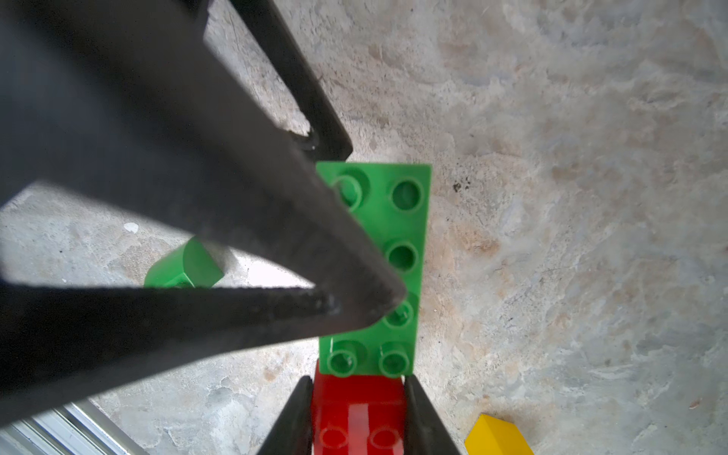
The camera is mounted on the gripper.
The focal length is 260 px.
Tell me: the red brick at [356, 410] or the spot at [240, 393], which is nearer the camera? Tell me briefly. The red brick at [356, 410], I think.
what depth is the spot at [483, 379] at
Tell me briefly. Approximately 0.202 m.
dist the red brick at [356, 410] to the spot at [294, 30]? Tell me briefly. Close to 0.177 m.
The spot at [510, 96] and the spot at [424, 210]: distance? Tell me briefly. Looks like 0.137 m.
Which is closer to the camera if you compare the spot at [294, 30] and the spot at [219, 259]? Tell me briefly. The spot at [294, 30], it seems.
